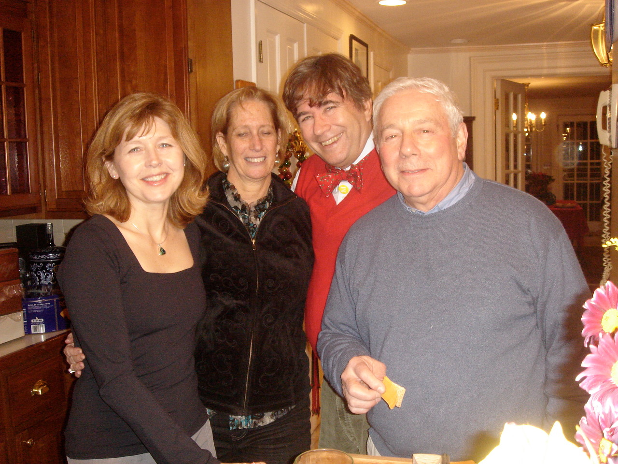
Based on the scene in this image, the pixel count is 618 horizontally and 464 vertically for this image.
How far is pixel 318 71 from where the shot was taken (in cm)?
174

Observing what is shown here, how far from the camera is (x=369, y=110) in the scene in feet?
6.04

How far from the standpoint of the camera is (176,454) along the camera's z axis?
114 centimetres

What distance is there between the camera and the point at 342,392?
127 cm

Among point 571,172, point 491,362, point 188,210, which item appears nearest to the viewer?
point 491,362

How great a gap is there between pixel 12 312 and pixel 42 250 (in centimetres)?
50

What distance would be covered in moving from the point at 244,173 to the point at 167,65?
2.60 feet

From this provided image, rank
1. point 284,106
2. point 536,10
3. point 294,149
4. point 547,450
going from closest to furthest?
1. point 547,450
2. point 284,106
3. point 294,149
4. point 536,10

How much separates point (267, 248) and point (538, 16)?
402 centimetres

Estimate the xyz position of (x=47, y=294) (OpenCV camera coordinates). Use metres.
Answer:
(-1.20, 0.29, 2.41)

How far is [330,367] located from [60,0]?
2092 millimetres

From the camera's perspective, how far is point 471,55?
226 inches

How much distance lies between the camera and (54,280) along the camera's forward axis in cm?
253

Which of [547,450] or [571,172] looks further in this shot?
[571,172]

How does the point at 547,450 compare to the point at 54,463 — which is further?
the point at 54,463

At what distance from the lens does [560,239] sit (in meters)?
1.23

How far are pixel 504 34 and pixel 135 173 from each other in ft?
15.8

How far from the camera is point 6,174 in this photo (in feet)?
7.80

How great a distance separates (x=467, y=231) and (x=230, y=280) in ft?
2.24

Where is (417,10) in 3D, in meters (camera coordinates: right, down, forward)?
(0.87, -1.77, 4.21)

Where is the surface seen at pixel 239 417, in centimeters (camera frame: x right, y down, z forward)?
(-20, 54, 154)

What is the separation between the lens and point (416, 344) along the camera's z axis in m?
1.24

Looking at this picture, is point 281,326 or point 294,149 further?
point 294,149
